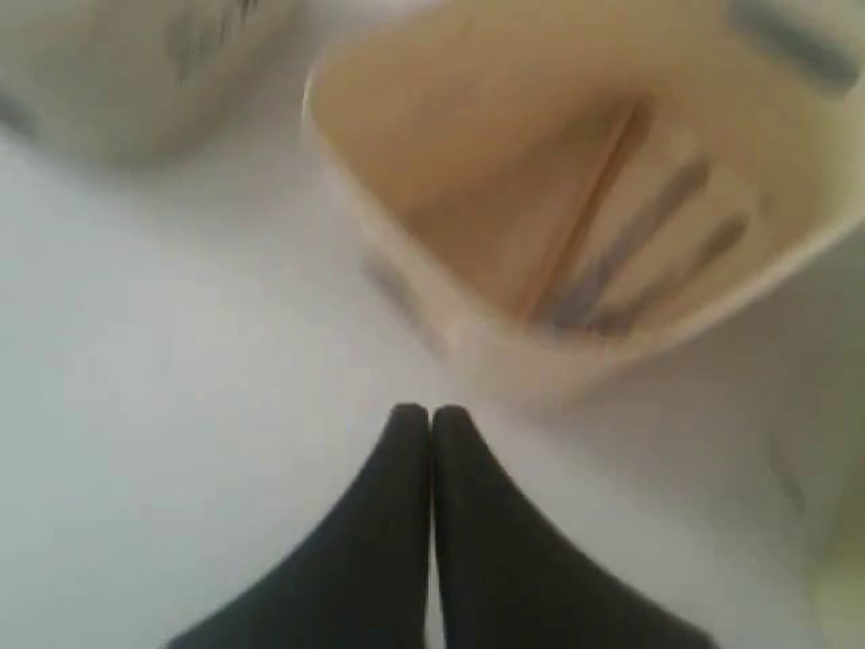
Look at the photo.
1. Would you say the wooden chopstick located at (583, 217) is left or right of the gripper?
Right, I think.
2. Along the gripper's pointing direction, how far is the fingertip plane from the wooden chopstick located at (583, 217)? In millimetres, please.
The wooden chopstick located at (583, 217): 291 mm.
